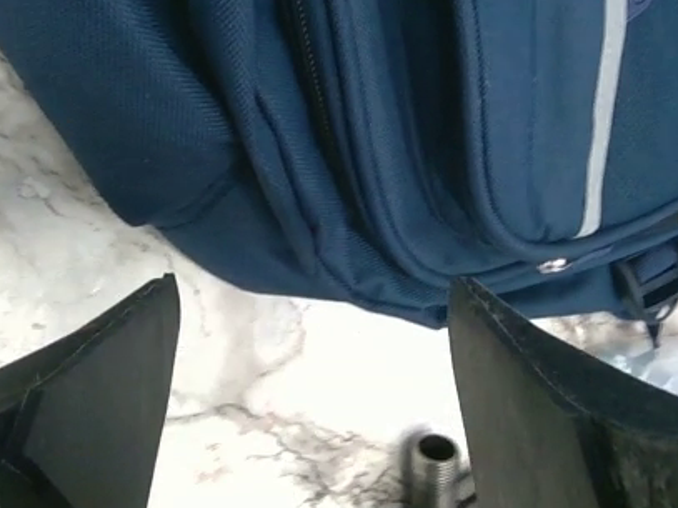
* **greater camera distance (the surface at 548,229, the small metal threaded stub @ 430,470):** The small metal threaded stub @ 430,470.
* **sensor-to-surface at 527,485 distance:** 9 cm.
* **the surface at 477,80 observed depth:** 16 cm.
